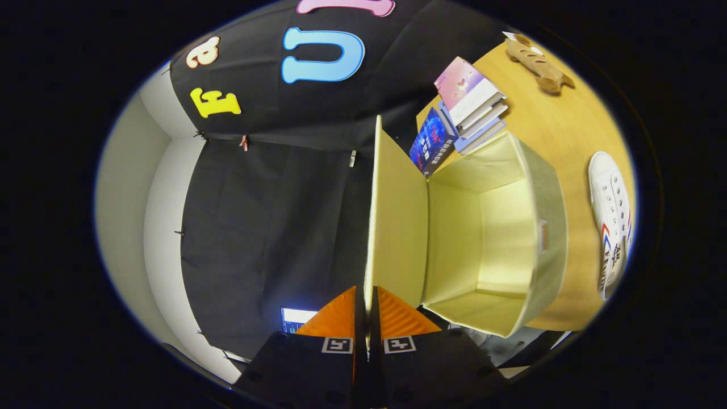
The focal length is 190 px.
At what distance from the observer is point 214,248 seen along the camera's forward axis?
0.757 metres

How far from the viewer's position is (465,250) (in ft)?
1.007

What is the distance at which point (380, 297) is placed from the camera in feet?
0.389

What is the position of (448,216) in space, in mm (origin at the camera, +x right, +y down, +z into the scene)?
(143, 9, 312)

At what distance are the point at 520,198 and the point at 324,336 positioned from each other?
35.7cm

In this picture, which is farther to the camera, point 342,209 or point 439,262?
point 342,209

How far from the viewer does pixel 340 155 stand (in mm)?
1036

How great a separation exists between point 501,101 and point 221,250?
4.300 feet

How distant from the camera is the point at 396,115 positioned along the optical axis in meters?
0.806

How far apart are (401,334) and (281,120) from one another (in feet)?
3.517

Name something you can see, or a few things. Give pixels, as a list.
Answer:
- storage box [531, 238]
- wooden table [567, 131]
- brown toy [537, 62]
- white canvas shoe [611, 221]

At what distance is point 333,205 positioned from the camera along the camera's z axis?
0.981 metres

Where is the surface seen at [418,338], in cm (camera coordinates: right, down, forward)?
(2.2, 6.5, 6.3)

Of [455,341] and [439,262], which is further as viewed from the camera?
[439,262]

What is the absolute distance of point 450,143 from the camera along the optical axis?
0.448 metres

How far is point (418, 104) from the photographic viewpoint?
0.710 metres

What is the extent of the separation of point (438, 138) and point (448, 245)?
0.364m
